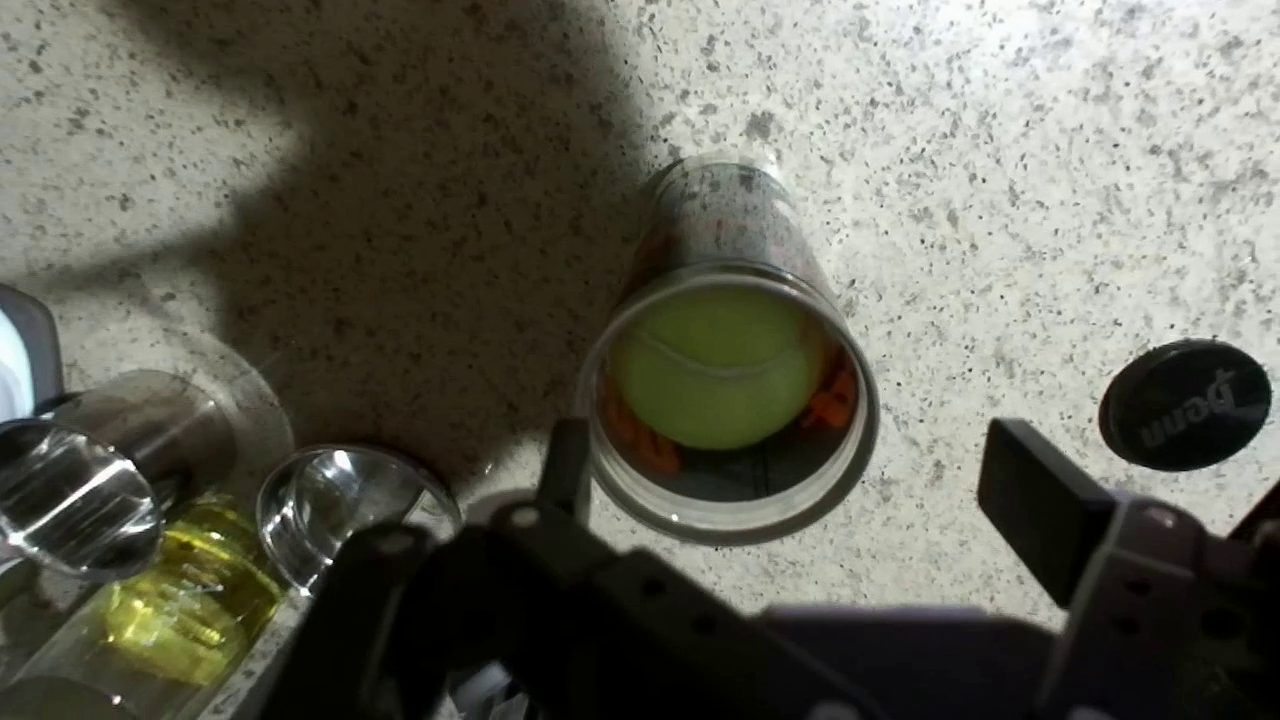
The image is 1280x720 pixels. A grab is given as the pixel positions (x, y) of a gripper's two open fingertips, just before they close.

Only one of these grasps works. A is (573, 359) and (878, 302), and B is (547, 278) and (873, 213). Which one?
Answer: A

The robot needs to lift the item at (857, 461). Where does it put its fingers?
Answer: [[580, 353], [874, 350]]

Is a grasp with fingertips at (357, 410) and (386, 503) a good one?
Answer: Yes

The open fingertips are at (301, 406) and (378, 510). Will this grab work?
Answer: Yes

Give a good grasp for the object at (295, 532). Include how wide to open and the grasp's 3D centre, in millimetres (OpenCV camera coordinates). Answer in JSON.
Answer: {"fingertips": [[275, 425], [399, 496]], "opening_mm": 86, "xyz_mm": [-191, 62, 457]}

